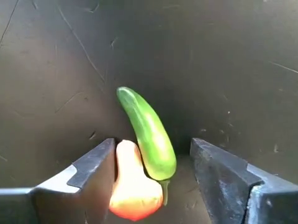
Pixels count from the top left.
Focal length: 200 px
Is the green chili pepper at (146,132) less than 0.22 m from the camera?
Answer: yes
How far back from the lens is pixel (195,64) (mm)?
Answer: 119 mm
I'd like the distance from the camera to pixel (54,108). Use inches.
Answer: 4.5 in
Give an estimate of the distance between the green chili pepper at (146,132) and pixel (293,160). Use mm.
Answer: 89 mm
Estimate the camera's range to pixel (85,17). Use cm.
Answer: 11.4 cm
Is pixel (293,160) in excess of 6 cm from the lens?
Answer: yes
